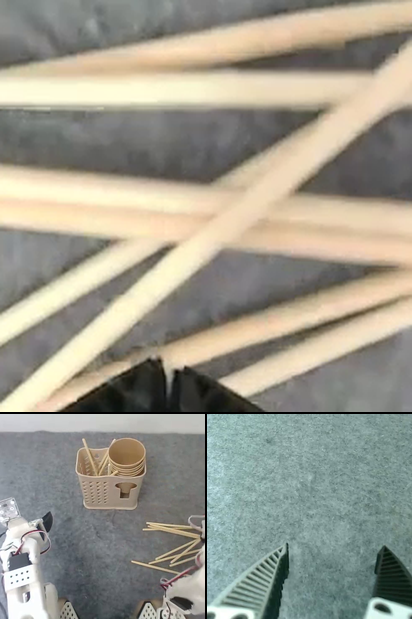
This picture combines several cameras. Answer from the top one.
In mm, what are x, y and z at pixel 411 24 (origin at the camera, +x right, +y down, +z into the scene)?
(36, -32, 138)

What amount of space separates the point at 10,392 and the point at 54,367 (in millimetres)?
14

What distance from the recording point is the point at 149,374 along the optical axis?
12.1 cm

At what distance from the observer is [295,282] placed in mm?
156

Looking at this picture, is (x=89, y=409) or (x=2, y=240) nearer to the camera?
(x=89, y=409)

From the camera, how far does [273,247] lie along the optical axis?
15.0 centimetres

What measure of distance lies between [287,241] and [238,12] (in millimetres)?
44

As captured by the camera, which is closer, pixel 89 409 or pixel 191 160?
pixel 89 409

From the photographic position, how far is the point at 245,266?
155 millimetres

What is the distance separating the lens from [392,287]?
0.154 m

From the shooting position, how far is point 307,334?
16.0 centimetres

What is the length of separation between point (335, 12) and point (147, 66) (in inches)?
1.35

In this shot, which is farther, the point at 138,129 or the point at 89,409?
the point at 138,129

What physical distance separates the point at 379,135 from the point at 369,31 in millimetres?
19

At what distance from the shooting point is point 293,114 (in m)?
0.144

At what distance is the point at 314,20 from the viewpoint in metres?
0.136

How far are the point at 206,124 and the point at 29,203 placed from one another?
37 mm

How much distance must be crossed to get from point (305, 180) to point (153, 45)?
0.127ft

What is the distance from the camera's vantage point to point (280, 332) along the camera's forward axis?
0.158 metres

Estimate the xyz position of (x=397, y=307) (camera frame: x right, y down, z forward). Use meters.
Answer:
(0.039, 0.021, 0.155)

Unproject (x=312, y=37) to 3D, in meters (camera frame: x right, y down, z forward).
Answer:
(0.019, -0.030, 0.137)
